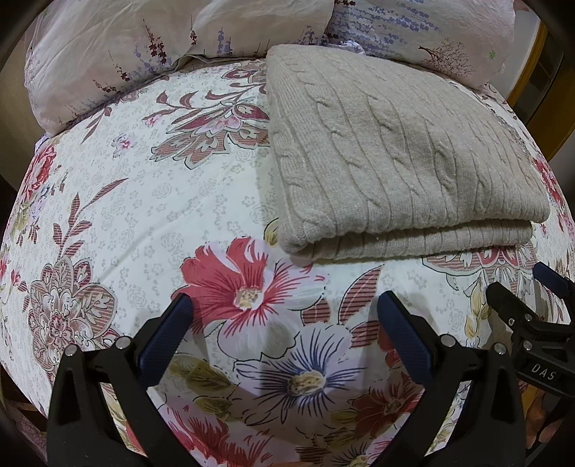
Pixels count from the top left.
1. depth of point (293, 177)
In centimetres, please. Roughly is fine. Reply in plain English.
Depth: 9cm.
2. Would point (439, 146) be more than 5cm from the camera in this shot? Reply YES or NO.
YES
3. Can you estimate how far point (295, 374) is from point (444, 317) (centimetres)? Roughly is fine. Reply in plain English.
About 9cm, straight-line.
